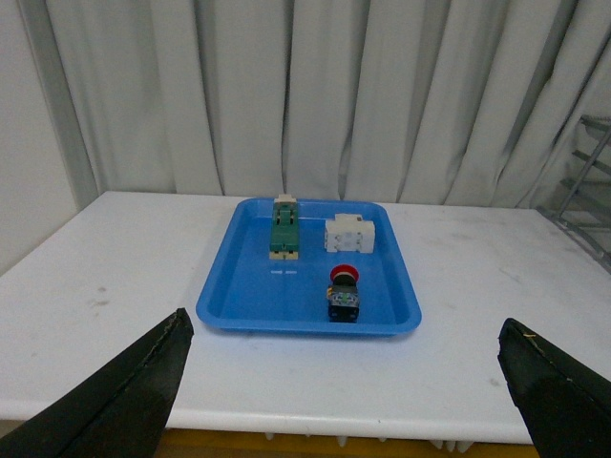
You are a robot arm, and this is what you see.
To grasp the white component, what opening width is needed?

About 7.7 cm, judging by the image.

How far back from the lens is the white component?

I'd estimate 59.2 cm.

